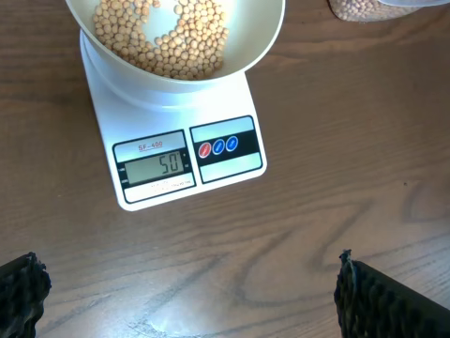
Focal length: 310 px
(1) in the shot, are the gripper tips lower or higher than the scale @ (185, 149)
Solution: Lower.
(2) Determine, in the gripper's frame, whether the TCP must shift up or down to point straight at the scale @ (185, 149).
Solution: Down.
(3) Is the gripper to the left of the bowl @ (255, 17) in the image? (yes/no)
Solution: Yes.
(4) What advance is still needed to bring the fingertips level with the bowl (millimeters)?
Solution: Approx. 215 mm.
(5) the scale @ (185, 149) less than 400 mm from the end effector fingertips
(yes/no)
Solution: Yes.
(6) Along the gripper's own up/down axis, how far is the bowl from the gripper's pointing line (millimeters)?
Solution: 75 mm up.
